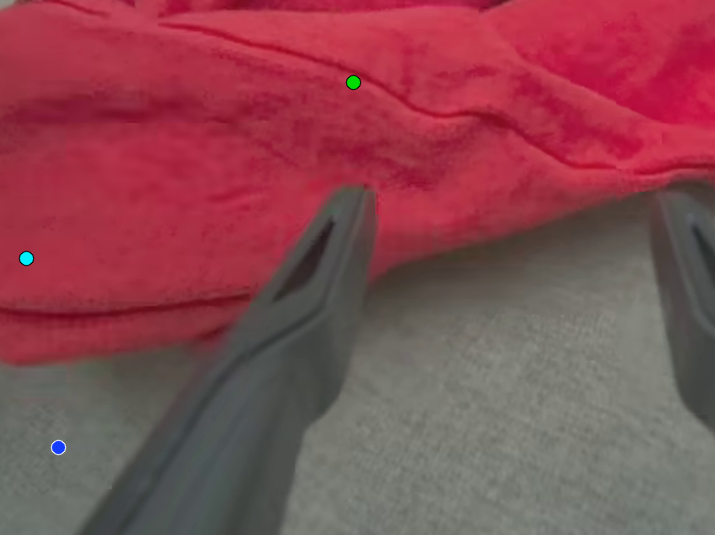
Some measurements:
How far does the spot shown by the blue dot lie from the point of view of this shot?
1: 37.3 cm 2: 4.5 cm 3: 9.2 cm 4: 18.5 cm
4

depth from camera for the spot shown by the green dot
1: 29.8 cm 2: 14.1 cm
2

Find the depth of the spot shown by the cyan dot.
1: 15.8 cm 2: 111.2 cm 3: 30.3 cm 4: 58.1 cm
1

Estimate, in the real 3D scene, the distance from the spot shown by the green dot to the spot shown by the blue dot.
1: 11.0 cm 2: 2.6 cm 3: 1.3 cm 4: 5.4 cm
1

